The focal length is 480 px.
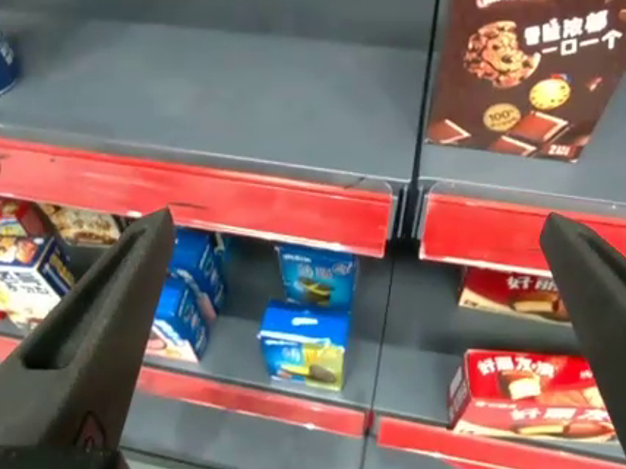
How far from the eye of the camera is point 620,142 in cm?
28.6

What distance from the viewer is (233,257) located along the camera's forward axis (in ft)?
2.631

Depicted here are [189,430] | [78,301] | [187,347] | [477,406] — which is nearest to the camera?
[78,301]

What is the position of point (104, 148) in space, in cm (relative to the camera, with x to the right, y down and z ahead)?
(-13.5, -5.6, 31.5)

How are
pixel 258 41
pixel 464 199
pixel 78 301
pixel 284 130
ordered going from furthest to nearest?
pixel 258 41 > pixel 284 130 > pixel 464 199 > pixel 78 301

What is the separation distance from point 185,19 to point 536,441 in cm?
61.4

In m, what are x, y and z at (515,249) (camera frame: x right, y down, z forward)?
(0.115, 0.008, 0.268)

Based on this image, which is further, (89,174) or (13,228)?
(13,228)

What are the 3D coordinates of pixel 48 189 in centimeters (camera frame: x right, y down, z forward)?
(-17.9, -3.1, 32.9)

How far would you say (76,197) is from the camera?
327mm

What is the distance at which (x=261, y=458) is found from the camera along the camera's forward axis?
0.872 metres

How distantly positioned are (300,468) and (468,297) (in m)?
0.436

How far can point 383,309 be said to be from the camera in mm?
721

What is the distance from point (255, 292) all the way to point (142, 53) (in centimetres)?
44.9

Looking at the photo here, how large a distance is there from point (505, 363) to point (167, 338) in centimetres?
42.8

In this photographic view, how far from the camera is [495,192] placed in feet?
0.876

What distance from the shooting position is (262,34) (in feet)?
1.274

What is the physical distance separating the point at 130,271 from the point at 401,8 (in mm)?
381

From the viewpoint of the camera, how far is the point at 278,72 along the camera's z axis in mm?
354

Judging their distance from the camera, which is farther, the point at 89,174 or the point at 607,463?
the point at 607,463

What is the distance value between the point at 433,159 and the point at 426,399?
449 millimetres

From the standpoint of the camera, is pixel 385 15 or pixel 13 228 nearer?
pixel 385 15

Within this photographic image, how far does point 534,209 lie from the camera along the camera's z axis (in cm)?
25.6
